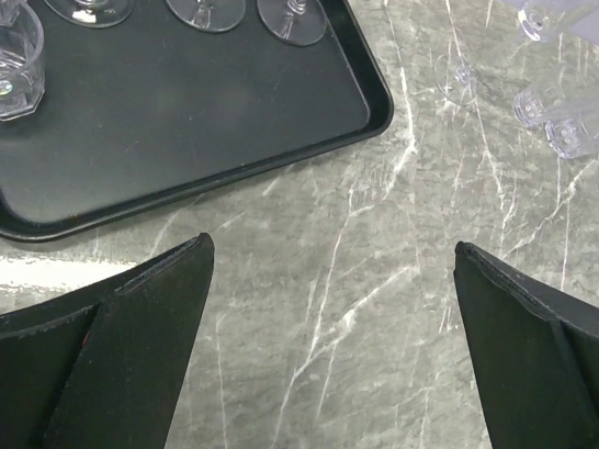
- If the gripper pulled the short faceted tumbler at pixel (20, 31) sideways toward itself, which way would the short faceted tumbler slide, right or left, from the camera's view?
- Right
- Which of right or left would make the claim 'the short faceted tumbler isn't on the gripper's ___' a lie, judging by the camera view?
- Left
